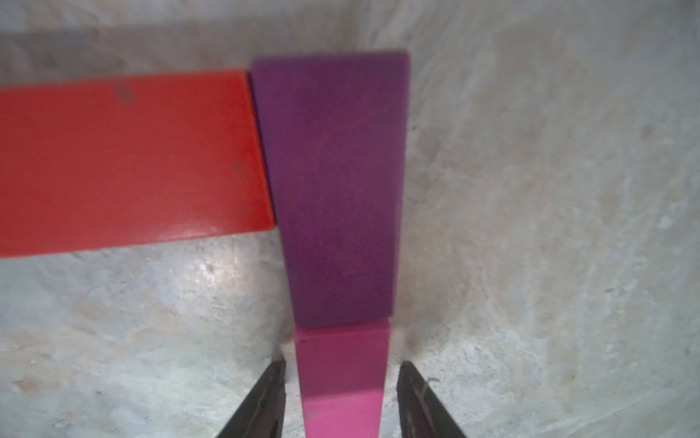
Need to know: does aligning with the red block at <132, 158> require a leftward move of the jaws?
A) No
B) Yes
B
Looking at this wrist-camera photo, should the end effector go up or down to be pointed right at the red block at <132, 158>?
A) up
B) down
A
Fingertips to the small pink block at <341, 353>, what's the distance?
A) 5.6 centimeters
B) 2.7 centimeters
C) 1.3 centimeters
B
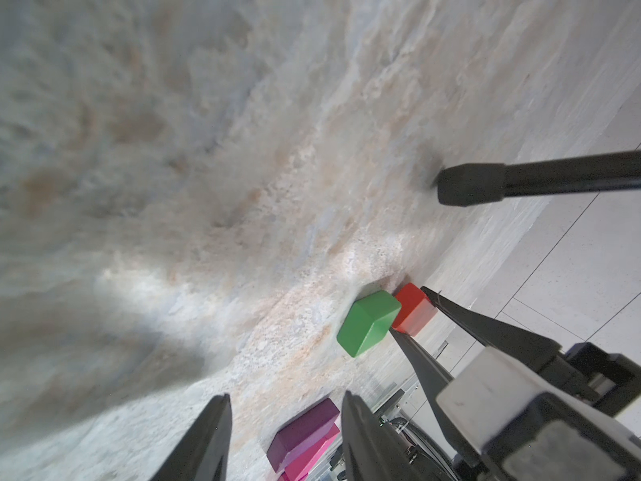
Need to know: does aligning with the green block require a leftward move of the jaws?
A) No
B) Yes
A
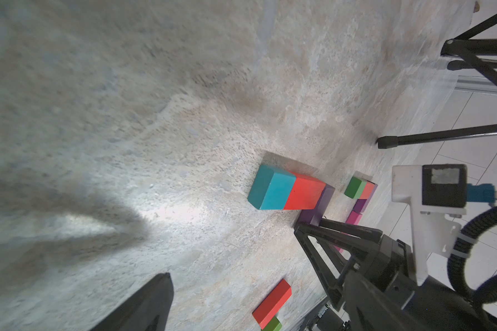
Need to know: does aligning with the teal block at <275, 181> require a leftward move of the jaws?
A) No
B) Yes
A
